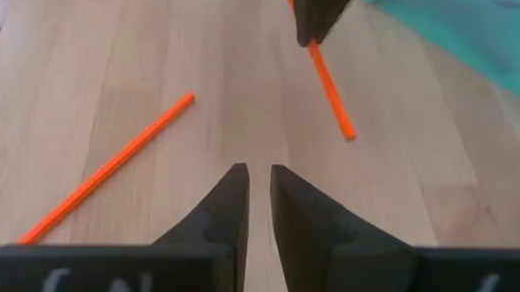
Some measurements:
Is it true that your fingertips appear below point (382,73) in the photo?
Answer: yes
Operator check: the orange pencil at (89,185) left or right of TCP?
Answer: left
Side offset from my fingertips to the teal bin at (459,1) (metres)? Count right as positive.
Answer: +0.191
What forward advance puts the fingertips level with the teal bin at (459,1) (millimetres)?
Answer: 212
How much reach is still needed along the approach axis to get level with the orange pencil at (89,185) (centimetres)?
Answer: 8.5
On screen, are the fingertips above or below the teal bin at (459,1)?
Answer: below
